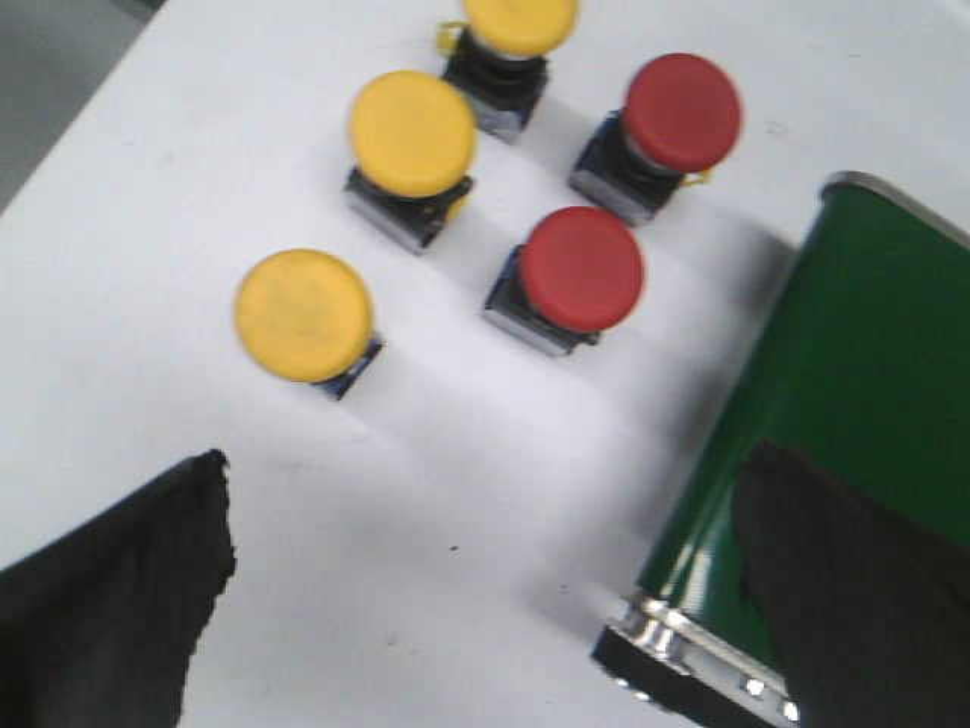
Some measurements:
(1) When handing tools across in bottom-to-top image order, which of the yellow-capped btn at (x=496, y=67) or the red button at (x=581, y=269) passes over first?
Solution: the red button
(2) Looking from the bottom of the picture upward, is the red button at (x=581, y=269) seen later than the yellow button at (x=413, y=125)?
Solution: no
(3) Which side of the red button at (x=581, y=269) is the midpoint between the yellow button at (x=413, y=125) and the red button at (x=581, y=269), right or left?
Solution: left
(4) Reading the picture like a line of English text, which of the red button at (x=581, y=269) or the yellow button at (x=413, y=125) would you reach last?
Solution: the red button
